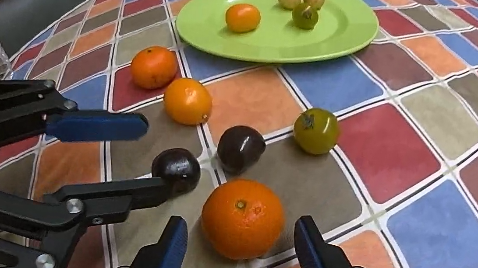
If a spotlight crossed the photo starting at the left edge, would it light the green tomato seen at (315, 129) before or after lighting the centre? After
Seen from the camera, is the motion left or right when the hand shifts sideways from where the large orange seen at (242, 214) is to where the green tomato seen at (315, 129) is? Right
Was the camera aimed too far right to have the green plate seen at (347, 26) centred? No
